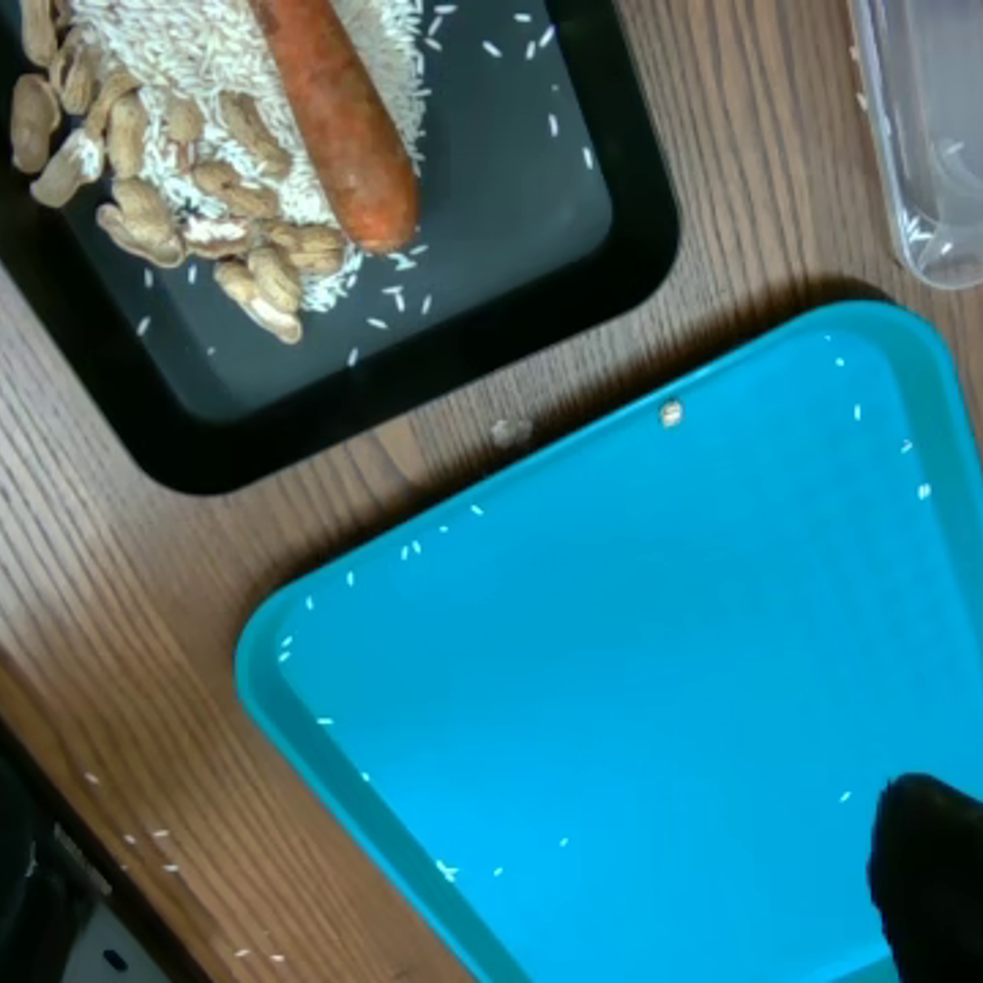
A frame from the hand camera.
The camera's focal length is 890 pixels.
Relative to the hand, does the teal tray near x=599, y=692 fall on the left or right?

right

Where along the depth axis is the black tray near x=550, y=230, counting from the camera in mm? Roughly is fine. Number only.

300

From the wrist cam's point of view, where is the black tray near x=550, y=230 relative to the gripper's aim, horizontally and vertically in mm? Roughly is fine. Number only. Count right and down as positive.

[+33, -20]

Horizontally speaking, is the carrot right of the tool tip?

No.

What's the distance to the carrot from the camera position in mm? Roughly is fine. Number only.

251

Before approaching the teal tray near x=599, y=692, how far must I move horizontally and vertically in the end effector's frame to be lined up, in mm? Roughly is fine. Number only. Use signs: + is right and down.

[+65, +178]

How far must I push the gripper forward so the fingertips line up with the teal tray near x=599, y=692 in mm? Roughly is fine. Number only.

243

